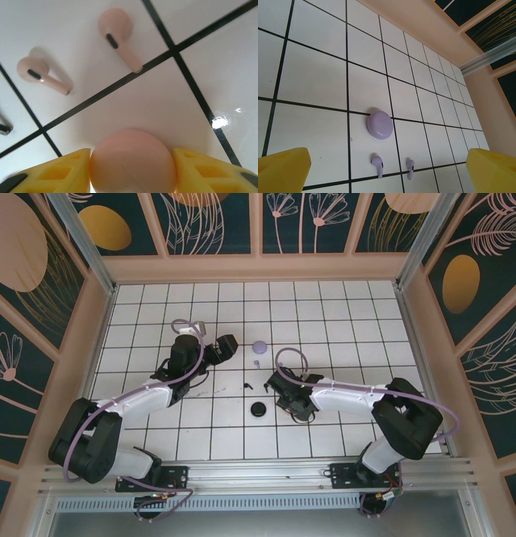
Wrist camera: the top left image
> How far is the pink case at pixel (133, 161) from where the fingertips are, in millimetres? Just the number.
16
